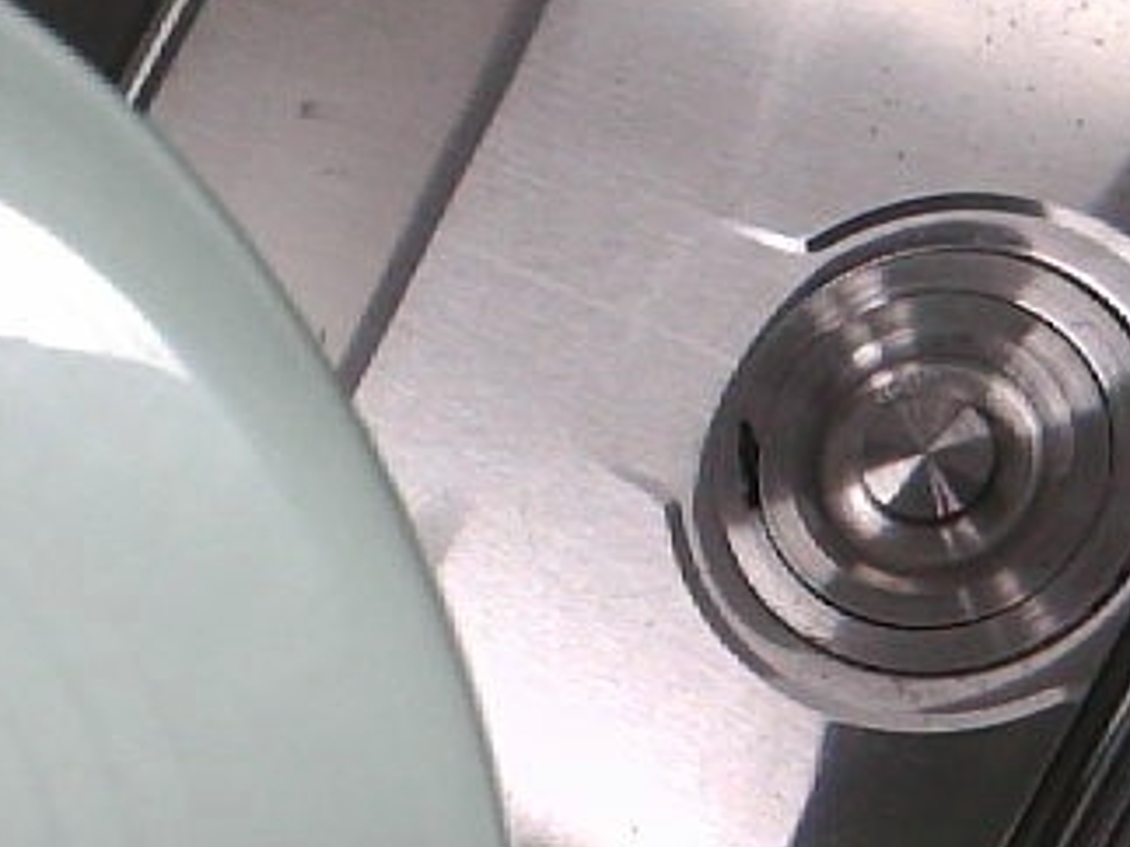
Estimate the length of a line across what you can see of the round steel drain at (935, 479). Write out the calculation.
Actual size ≈ 13.1 cm
Opposite edges: (809, 697), (1087, 219)
Size in pixels = √((1087 - 809)² + (697 - 219)²) = 553 px
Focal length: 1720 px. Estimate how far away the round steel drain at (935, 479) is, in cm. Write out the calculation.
Depth = focal length · actual size / size in pixels = 1720 · 13.1 / 553 = 40.7 cm
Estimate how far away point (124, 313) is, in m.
0.137
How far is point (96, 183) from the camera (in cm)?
13.0
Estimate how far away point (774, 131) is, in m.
0.449
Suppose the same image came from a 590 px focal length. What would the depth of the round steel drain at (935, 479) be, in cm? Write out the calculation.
Depth = focal length · actual size / size in pixels = 590 · 13.1 / 553 = 14.0 cm
